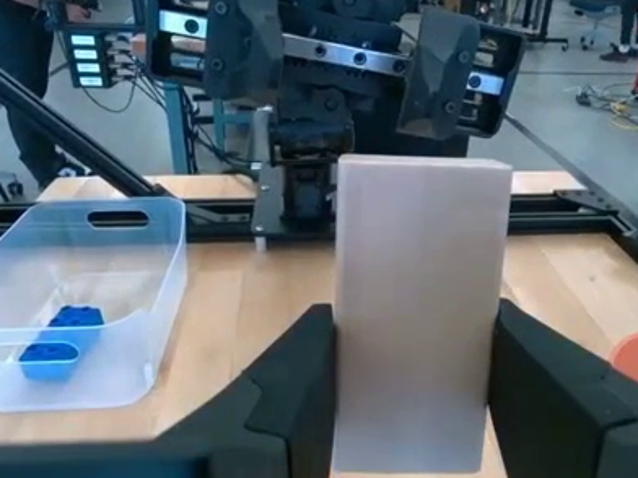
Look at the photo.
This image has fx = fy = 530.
(1) What depth does the camera see the spot at pixel [380, 80] at? Say it as you would aloud.
Solution: twenty-eight centimetres
(2) I wonder if the spot at pixel [580, 41] is further away from the camera than the spot at pixel [43, 290].
Solution: yes
(3) How far back is the spot at pixel [124, 257] relative to the spot at pixel [360, 446], as seen by the camera? Say it as you would aloud.
Solution: forty-five centimetres
(4) Determine the distance from the spot at pixel [163, 21] to the spot at pixel [43, 290]. Say it as you would aloud.
Solution: thirty-four centimetres
(5) Under 40 centimetres from the camera, the spot at pixel [163, 21]?
Solution: yes
